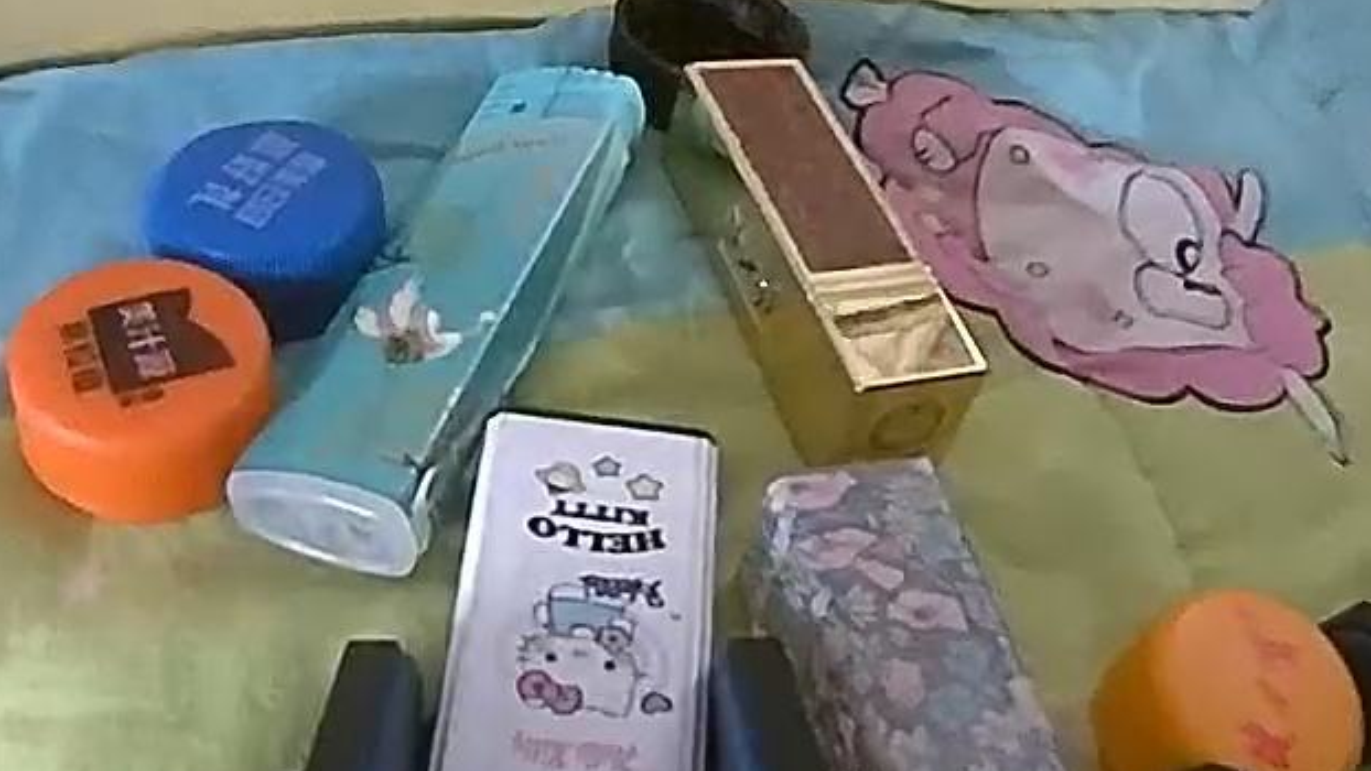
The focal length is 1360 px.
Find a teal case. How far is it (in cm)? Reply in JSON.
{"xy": [457, 313], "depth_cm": 15.4}
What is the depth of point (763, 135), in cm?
17.5
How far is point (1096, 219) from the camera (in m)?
0.199
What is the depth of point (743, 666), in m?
0.116
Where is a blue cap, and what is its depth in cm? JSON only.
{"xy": [263, 214], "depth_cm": 15.8}
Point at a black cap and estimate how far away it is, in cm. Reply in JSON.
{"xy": [710, 27], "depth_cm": 20.2}
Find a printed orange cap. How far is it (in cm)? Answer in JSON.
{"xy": [142, 384], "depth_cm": 13.8}
